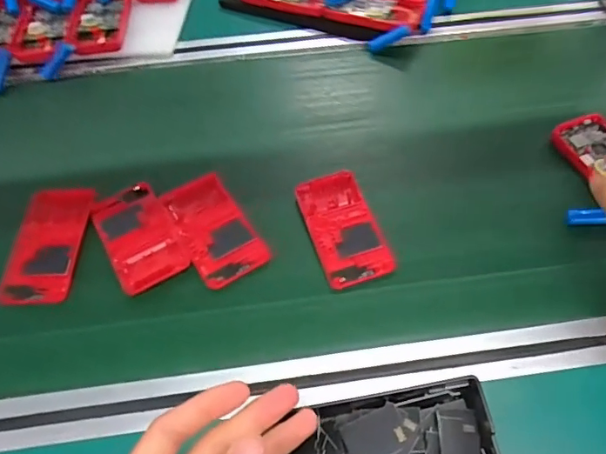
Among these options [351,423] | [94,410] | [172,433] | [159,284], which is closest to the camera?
[172,433]

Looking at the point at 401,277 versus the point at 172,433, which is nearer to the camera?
the point at 172,433

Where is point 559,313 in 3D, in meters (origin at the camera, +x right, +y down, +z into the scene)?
(0.226, 0.076, 0.423)

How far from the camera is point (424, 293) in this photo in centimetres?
44.1

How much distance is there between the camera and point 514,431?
374mm

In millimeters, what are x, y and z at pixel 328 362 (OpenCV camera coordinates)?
(22, 112, 414)

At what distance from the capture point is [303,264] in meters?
0.464

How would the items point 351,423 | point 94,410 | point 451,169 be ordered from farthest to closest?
1. point 451,169
2. point 94,410
3. point 351,423

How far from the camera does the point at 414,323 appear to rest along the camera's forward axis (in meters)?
0.442

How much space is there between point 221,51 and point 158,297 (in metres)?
0.364

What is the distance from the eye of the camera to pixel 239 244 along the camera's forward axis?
18.66 inches

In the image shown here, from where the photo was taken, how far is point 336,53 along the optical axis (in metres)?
0.643

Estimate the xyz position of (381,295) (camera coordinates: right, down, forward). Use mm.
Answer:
(71, 61, 443)

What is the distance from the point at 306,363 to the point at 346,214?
15.0cm

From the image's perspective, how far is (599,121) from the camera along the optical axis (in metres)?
0.524

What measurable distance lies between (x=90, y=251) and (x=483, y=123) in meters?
0.445

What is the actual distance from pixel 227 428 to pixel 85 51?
0.543 m

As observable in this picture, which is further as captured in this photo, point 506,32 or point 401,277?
point 506,32

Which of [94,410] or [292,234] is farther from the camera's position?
[292,234]

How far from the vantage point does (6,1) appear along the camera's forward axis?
70.2 centimetres

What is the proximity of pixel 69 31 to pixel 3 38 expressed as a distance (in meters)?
0.089

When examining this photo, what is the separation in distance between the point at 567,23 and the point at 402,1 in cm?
22.9

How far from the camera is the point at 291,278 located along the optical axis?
0.463 m
